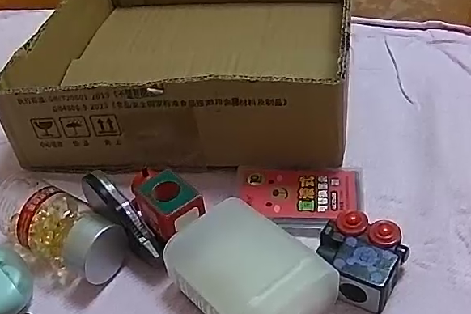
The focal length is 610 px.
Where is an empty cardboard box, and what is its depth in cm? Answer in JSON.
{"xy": [176, 129], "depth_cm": 40.3}
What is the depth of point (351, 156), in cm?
44.2
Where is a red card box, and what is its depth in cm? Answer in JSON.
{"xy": [302, 190], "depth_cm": 40.8}
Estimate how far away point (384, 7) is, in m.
0.594
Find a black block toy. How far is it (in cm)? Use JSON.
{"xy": [362, 263], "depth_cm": 34.4}
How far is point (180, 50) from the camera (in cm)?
51.8
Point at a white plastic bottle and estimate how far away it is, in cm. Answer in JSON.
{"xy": [253, 275], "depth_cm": 32.5}
